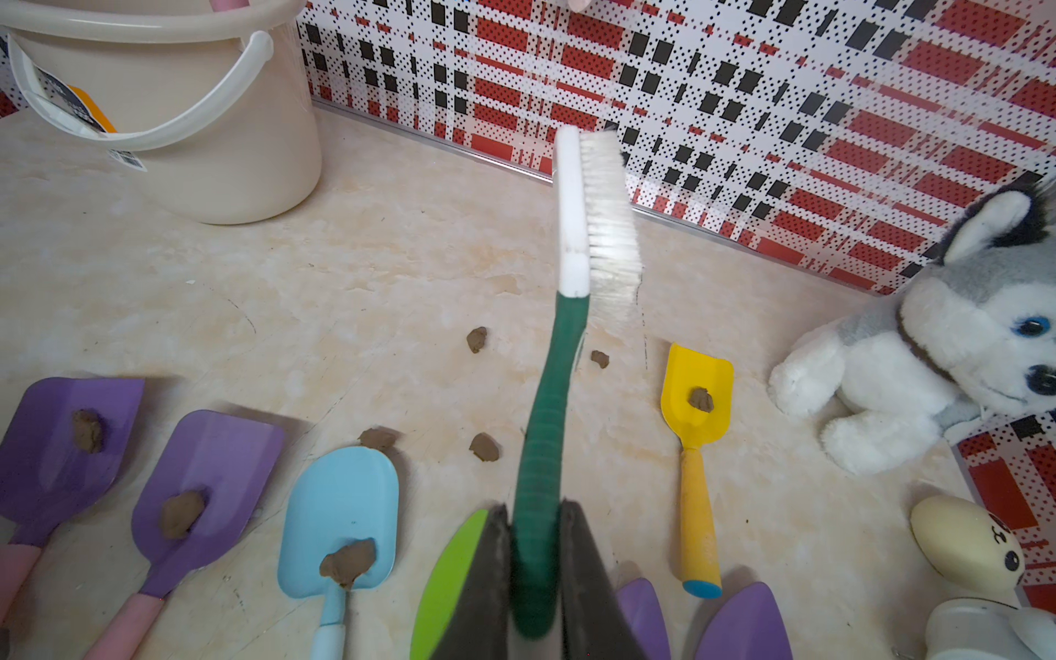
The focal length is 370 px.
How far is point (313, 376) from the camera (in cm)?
31.7
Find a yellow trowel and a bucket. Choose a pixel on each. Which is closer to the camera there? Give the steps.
Yellow trowel: at (698, 381), depth ≈ 37.1 cm
Bucket: at (177, 83), depth ≈ 27.0 cm
Comparison: 27.0 < 37.1
Closer: bucket
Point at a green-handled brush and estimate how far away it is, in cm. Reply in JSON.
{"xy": [599, 239], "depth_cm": 12.9}
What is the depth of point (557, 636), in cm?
7.2
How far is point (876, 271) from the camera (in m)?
0.549
